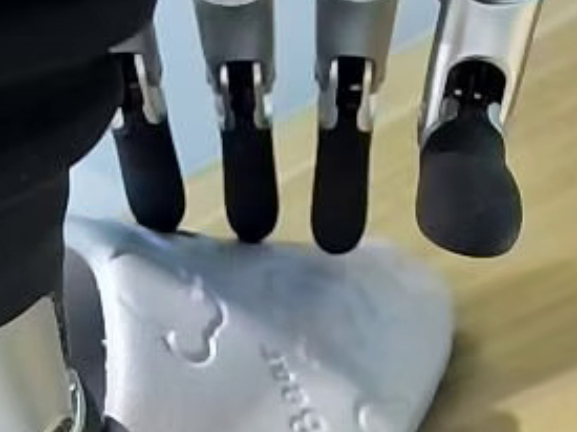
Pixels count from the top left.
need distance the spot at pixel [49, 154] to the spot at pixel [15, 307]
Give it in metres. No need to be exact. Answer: 0.02 m
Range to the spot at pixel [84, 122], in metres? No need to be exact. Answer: 0.06 m
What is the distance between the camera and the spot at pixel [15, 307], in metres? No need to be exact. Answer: 0.07 m
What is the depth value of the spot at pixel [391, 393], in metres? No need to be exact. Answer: 0.15 m
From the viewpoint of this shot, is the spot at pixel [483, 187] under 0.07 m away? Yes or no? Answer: no
